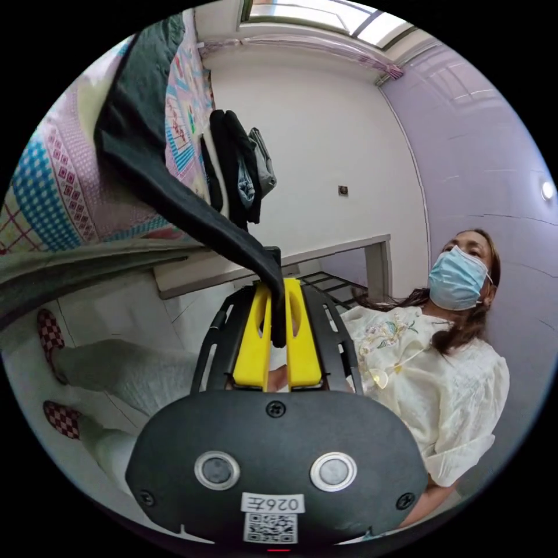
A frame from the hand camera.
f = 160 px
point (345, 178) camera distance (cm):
111.0
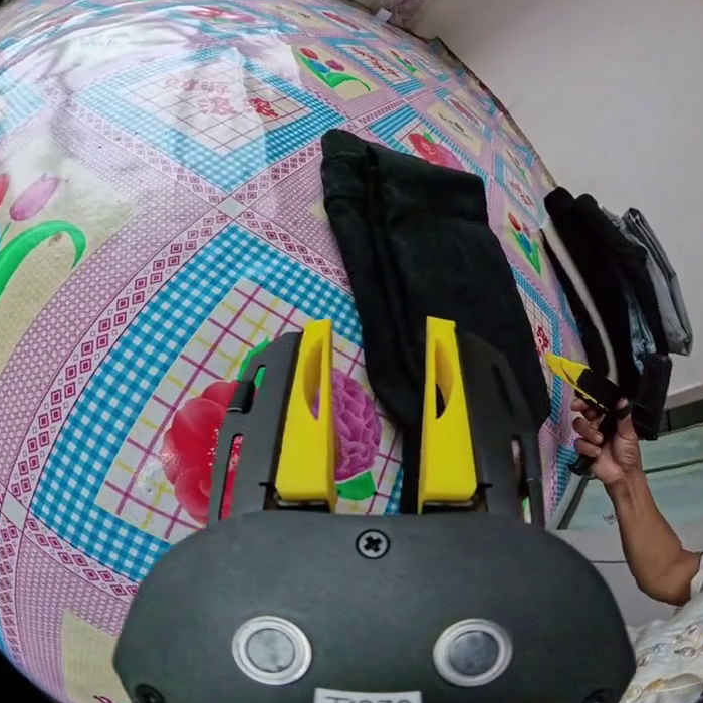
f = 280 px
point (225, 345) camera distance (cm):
15.5
